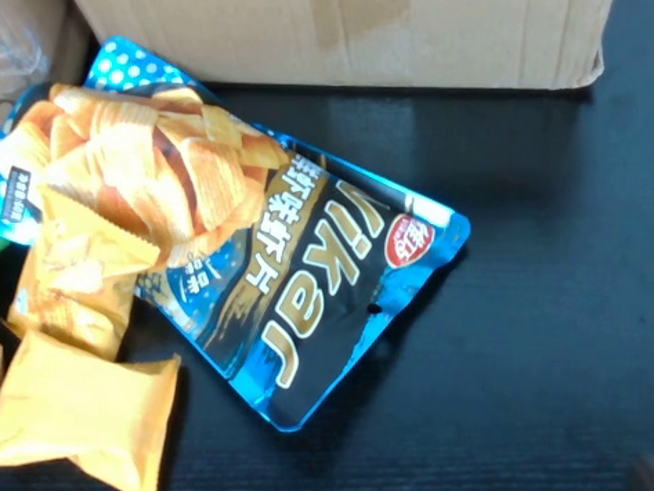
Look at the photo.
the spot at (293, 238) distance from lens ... 40.2cm
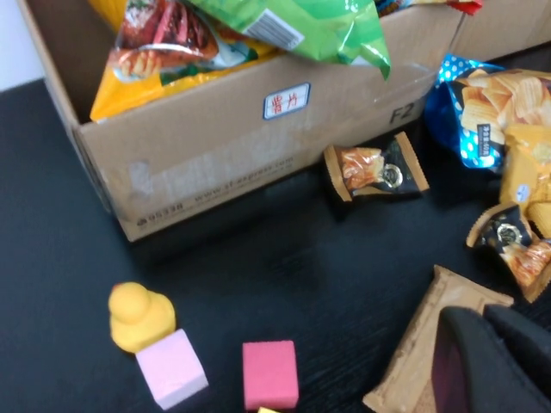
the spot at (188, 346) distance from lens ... 37.2cm
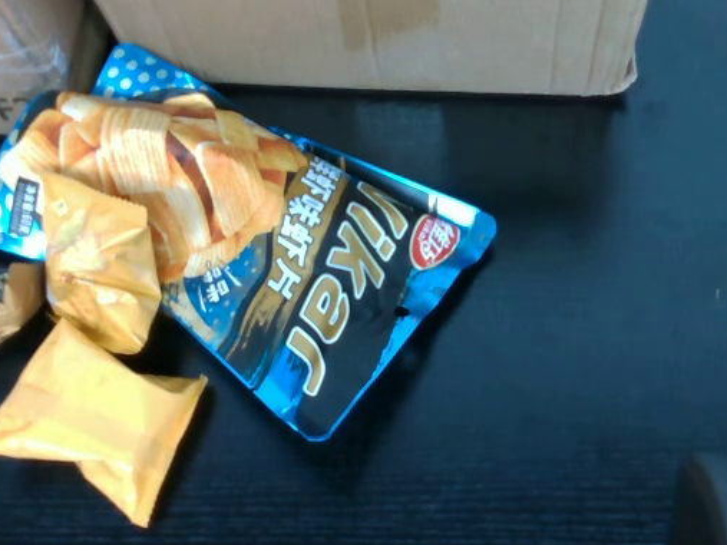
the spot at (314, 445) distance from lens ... 40.5cm
